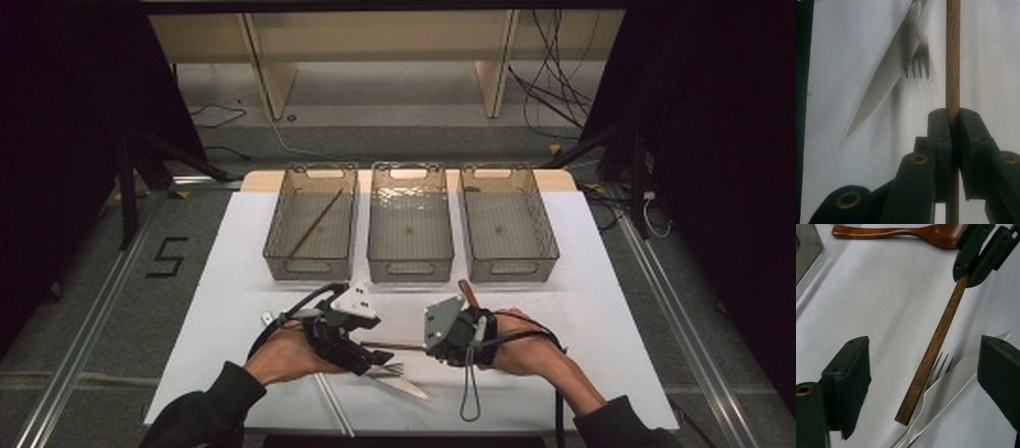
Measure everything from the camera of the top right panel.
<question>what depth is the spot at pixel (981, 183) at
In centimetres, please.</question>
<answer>The depth is 7 centimetres.</answer>
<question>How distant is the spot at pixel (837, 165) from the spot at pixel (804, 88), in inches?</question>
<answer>About 3 inches, straight-line.</answer>
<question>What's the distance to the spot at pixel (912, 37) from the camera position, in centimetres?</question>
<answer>17 centimetres from the camera.</answer>
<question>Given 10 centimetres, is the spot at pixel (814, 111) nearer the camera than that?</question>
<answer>Nope</answer>
